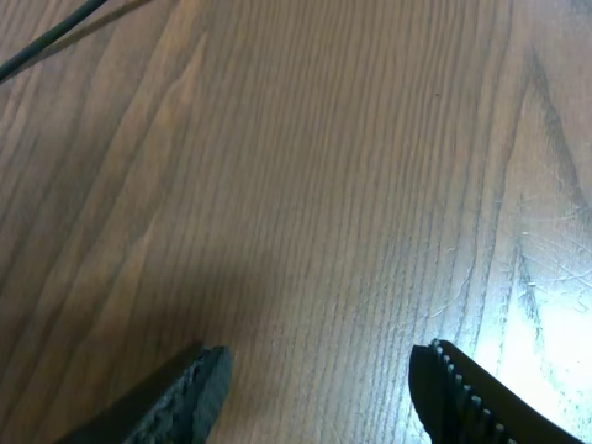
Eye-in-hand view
[request] Depth estimate for pixel [82, 96], please. In cm, please. Round it.
[reply] 21 cm
[request] Depth estimate for pixel [389, 83], please. In cm, please. Round it.
[reply] 21 cm
[request] Depth estimate for pixel [348, 321], please. In cm, please. Round it.
[reply] 19 cm
